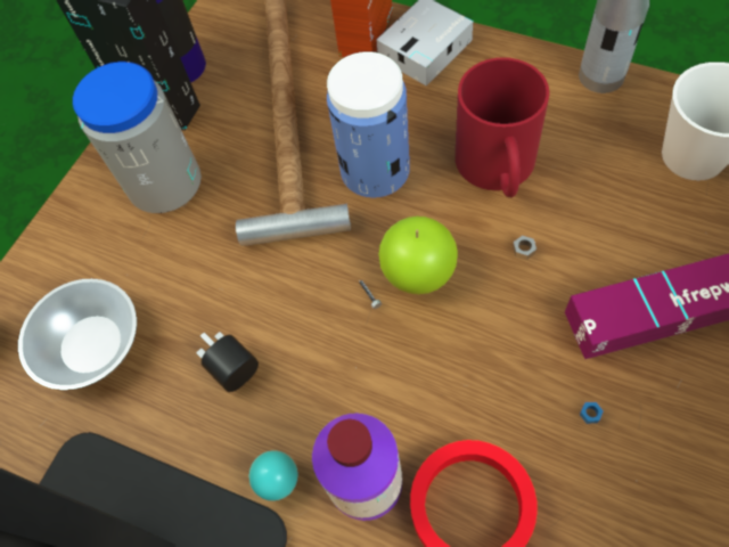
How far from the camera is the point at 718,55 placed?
163.0 centimetres

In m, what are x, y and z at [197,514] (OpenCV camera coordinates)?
(-0.137, 0.198, 0.590)

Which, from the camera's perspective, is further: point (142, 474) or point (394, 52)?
point (394, 52)

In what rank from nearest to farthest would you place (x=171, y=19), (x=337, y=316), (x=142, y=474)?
(x=142, y=474) → (x=337, y=316) → (x=171, y=19)

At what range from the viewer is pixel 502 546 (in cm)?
54.6

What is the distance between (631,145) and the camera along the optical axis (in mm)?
736

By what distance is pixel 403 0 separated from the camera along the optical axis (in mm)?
1796

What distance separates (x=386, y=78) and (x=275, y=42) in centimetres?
24.1

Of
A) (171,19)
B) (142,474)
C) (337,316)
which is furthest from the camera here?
(171,19)

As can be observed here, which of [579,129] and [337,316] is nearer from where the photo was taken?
[337,316]

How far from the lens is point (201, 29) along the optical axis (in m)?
0.868

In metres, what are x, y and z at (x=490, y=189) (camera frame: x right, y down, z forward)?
(0.127, -0.085, 0.724)

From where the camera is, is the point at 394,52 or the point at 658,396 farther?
the point at 394,52

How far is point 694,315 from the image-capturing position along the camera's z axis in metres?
0.607

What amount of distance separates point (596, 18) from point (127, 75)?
45.1 cm

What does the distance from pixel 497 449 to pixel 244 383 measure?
0.756 ft

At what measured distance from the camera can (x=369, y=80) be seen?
0.624 m

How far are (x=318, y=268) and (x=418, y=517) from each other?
0.256 m

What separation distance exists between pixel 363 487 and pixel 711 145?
1.433 ft

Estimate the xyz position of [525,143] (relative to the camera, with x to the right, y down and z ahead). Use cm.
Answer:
(14.9, -12.1, 66.5)

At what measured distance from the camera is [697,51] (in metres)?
1.640

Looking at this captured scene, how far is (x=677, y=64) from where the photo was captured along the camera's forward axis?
1628 millimetres

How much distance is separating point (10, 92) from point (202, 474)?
149.2 cm
